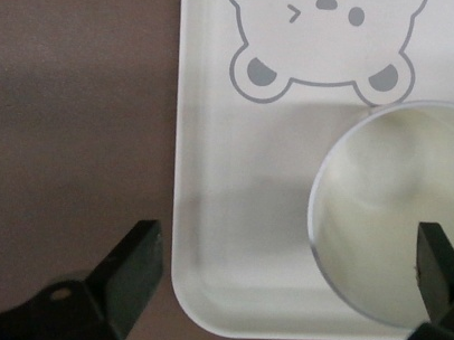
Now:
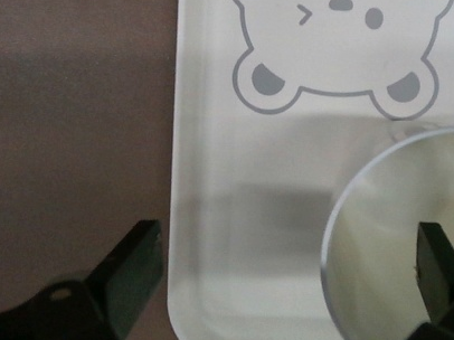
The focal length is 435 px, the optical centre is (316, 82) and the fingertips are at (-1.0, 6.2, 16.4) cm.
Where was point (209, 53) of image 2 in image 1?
[209, 49]
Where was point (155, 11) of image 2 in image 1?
[160, 11]
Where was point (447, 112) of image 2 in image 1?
[423, 99]
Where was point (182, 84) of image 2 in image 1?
[185, 77]
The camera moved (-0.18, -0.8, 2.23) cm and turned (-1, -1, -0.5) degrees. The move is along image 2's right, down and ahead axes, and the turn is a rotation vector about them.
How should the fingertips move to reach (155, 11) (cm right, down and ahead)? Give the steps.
Match in image 1: (160, 11)
Lens distortion: small, but the point shifts too little to triangulate reliably
Estimated depth ≈ 19.9 cm
Right of the camera = (x - centre x) * depth / focal length = (155 - 316) * 19.9 / 435 = -7.4 cm
Down from the camera = (y - centre y) * depth / focal length = (11 - 82) * 19.9 / 435 = -3.2 cm
Offset = (right, down, depth) - fingertips = (-7.4, -3.2, 19.9) - (-1.0, 6.2, 16.4) = (-6.4, -9.4, 3.5) cm
Is that point where the fingertips would close? no
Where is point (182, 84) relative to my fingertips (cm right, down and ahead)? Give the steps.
Match in image 1: (185, 77)
Lens distortion: small
Without the rotation = (185, 77) rotated by (1, 1, 0.5) degrees = (193, 68)
Shift in y = 68 - 84 = -16 px
Pixels from centre = 68 - 82 = -14 px
Depth = (focal length * move down - pixels from centre * move ahead) / shift = (435 * (-0.8) - (-14) * 2.23) / (-16) = (-348 - (-31.22)) / (-16) = -316.78 / (-16) = 19.8 cm
Right of the camera = (x - centre x) * depth / focal length = (182 - 316) * 19.8 / 435 = -6.1 cm
Down from the camera = (y - centre y) * depth / focal length = (84 - 82) * 19.8 / 435 = 0.1 cm
Offset = (right, down, depth) - fingertips = (-6.1, 0.1, 19.8) - (-1.0, 6.2, 16.4) = (-5.1, -6.1, 3.4) cm
Is that point where the fingertips would close? no
